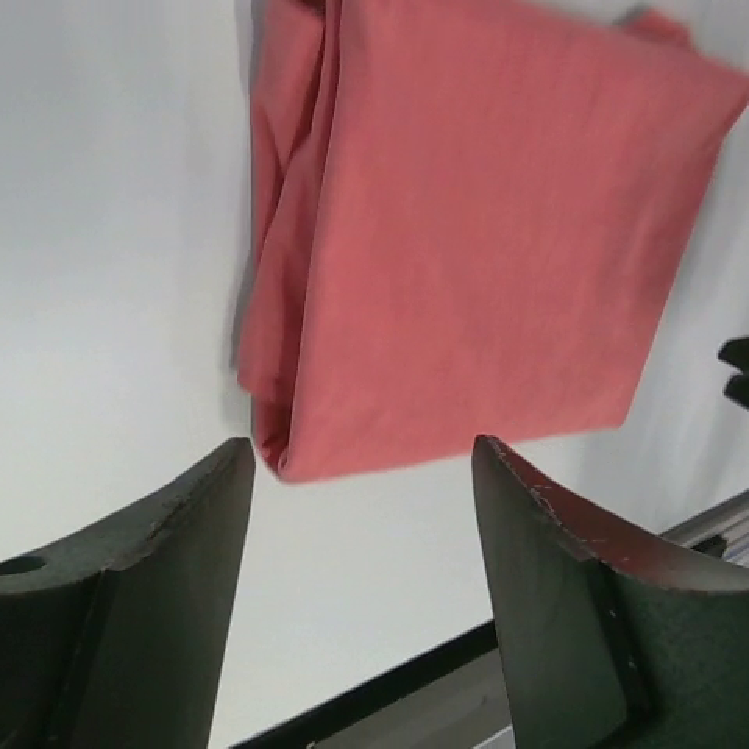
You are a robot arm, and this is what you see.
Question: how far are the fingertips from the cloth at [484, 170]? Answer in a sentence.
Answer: Measured from the fingertips, the cloth is 0.180 m away.

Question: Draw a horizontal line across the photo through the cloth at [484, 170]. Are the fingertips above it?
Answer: No.

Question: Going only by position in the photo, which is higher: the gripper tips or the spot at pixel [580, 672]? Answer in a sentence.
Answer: In the photo, the gripper tips appear higher than the spot at pixel [580, 672].

